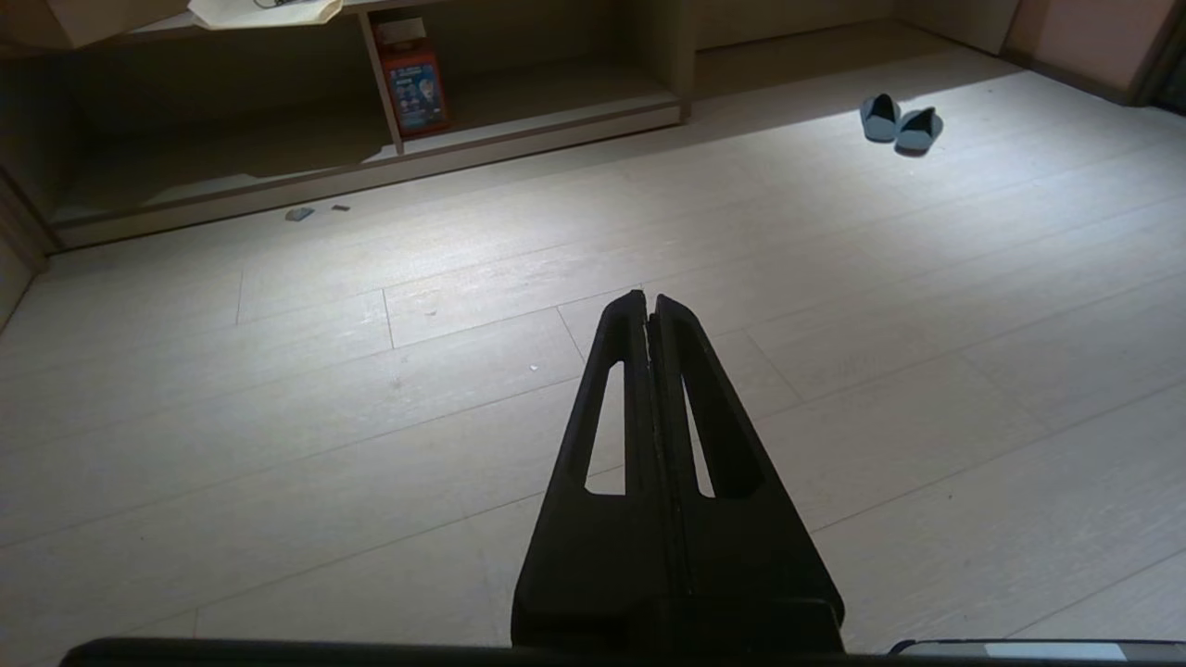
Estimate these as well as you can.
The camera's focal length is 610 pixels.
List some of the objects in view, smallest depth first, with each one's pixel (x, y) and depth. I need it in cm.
red box: [411, 73]; 151.4 cm
gray slipper: [917, 131]; 164.8 cm
gray slipper: [879, 114]; 171.6 cm
wooden shelf unit: [171, 123]; 172.5 cm

